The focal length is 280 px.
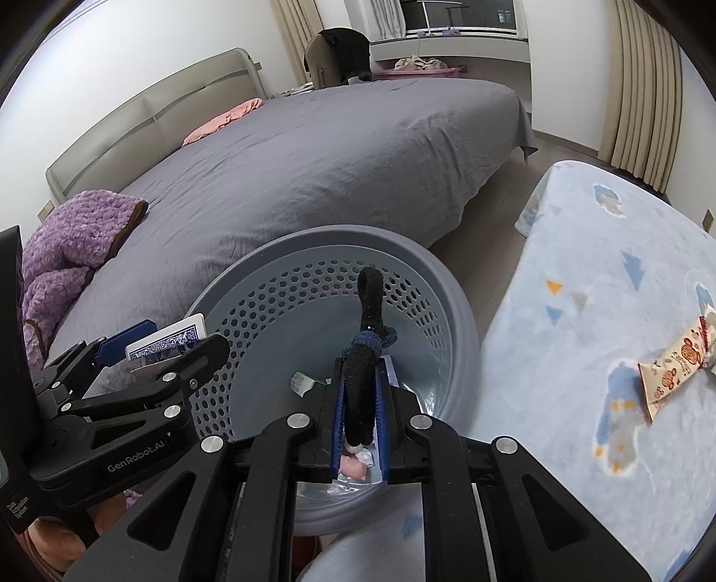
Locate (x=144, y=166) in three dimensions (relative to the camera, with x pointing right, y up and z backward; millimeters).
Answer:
(-1606, 1042, -1382)

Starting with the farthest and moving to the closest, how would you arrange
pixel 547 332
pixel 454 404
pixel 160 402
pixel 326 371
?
1. pixel 326 371
2. pixel 547 332
3. pixel 454 404
4. pixel 160 402

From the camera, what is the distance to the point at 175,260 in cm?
30.7

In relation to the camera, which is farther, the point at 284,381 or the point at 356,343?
the point at 284,381

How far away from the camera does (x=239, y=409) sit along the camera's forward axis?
27.9cm

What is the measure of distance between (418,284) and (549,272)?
0.400 ft

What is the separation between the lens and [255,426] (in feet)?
0.973

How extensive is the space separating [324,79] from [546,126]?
5.224 feet

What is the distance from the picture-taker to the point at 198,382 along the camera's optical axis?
0.371 feet

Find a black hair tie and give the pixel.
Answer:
[369, 323]

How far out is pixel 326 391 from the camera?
0.097 meters

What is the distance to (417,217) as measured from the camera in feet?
1.722

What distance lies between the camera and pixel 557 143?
127.9 cm

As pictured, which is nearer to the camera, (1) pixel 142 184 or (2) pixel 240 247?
(2) pixel 240 247

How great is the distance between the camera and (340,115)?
0.585m

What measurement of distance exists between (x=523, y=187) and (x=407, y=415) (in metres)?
1.380

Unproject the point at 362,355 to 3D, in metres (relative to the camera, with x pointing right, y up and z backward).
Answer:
(0.001, -0.021, -0.112)

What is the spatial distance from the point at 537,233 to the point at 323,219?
0.919 feet
